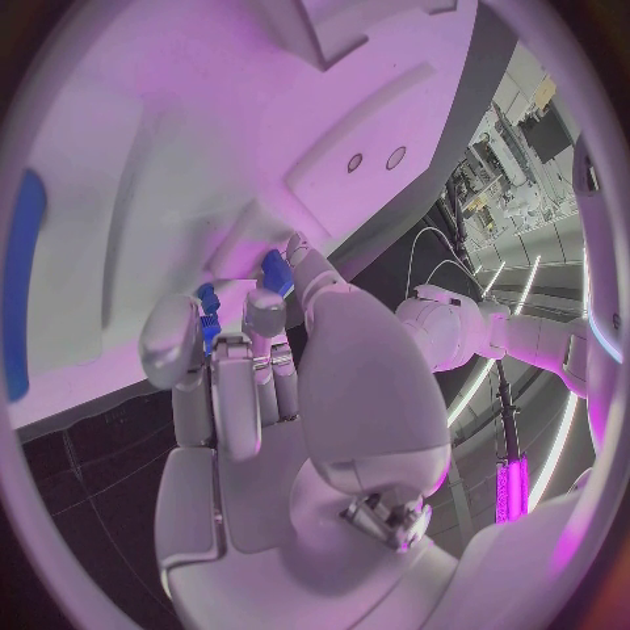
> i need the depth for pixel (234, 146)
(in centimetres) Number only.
5.6
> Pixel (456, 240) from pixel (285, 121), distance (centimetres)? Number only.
76.5
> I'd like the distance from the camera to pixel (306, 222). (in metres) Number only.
0.137
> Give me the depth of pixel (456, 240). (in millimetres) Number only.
527
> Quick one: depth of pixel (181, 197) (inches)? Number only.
2.3
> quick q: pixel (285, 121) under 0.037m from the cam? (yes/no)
no
